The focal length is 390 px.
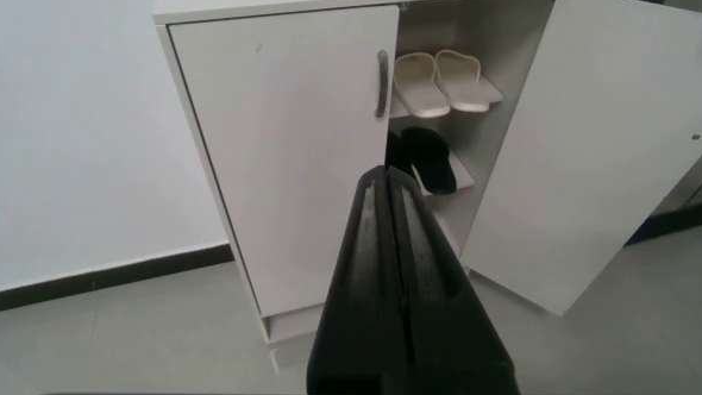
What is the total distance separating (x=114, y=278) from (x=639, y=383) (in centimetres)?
132.8

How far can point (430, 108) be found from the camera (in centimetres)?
61.8

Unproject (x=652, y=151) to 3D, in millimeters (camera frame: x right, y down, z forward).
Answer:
(426, -65, 543)

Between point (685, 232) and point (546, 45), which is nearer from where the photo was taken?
point (546, 45)

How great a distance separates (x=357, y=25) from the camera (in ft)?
1.43

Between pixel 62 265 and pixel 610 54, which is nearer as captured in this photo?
pixel 610 54

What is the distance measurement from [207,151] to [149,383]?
2.195 feet

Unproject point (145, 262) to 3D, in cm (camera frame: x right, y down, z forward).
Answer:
(-52.6, 16.6, 100.2)

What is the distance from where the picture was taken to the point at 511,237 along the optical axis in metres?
0.79

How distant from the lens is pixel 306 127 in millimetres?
511

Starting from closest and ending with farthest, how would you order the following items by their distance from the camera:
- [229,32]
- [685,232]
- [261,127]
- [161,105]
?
[229,32]
[261,127]
[161,105]
[685,232]

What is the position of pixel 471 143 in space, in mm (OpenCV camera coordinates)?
(249, -113, 805)

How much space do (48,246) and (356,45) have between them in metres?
0.87

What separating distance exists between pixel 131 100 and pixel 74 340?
0.62 meters

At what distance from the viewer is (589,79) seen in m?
0.54

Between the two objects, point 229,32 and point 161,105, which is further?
point 161,105

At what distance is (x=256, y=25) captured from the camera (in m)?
0.40

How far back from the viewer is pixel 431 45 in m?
0.80

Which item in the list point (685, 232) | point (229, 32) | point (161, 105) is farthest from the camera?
point (685, 232)

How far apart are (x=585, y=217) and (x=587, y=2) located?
343 mm

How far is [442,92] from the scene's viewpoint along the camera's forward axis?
0.67 meters

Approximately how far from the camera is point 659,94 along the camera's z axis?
1.642 ft

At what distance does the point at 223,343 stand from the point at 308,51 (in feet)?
2.51
